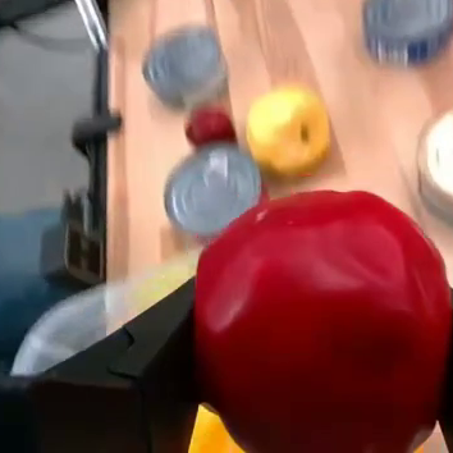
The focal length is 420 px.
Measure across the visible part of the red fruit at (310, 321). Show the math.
Physical span ≈ 4.7 cm
Opposite edges: (195, 321), (451, 321)
Apparent span = 451 - 195 = 256 px
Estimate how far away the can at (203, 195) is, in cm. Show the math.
Physical span ≈ 8.3 cm
Opposite edges: (171, 221), (250, 158)
Apparent span = sqrt((250 - 171)^2 + (221 - 158)^2) = 101 px
Distance = focal length * physical span / apparent span = 420 * 8.3 / 101 = 34.5 cm
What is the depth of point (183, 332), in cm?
7.7
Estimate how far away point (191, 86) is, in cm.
41.1
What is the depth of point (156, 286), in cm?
27.0
